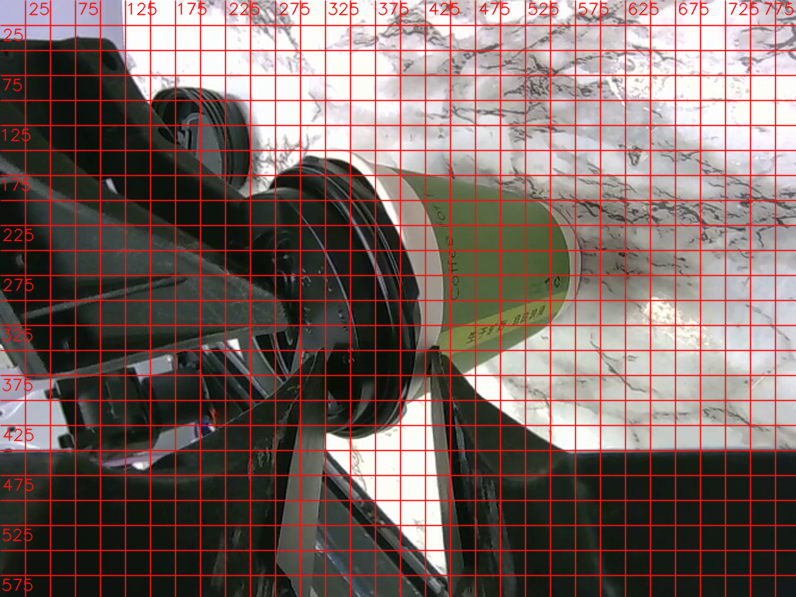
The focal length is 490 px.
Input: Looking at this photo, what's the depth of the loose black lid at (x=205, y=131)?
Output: 38.7 centimetres or so.
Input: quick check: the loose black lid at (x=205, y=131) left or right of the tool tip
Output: It's left for the loose black lid at (x=205, y=131).
